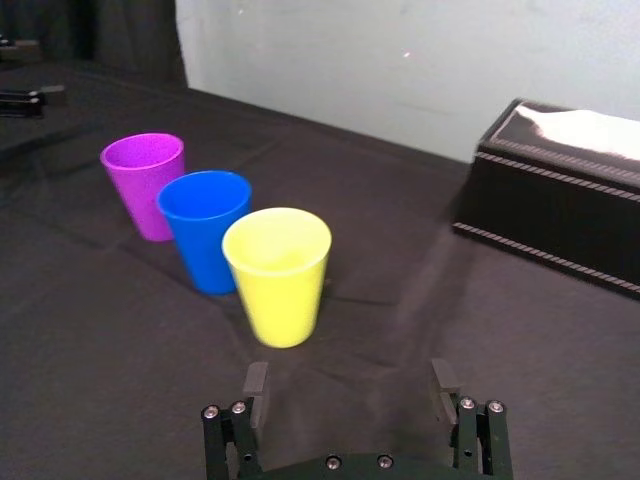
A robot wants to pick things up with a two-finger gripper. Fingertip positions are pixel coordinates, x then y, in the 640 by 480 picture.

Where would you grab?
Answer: [[212, 277], [344, 267]]

